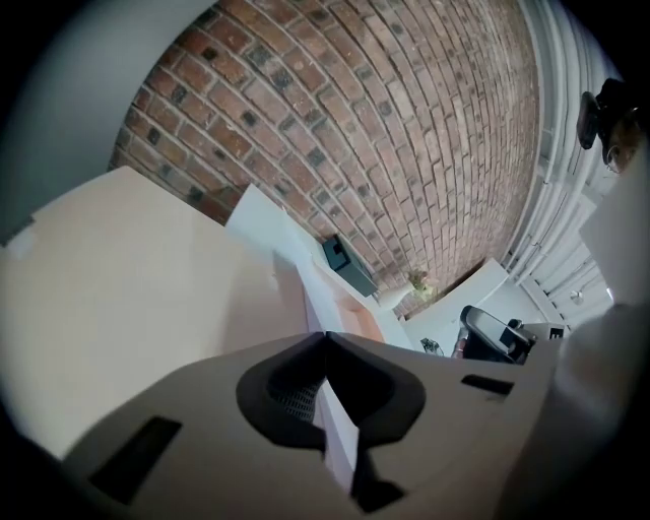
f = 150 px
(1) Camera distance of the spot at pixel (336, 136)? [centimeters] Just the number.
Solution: 34.3
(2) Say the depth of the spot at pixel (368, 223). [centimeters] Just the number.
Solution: 56.9
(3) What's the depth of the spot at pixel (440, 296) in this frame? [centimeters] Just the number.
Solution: 152.7
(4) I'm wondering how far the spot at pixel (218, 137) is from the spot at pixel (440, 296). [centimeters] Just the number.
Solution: 220.0
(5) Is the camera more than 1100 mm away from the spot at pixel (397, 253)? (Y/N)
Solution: N
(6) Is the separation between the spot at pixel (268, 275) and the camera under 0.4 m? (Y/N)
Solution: Y
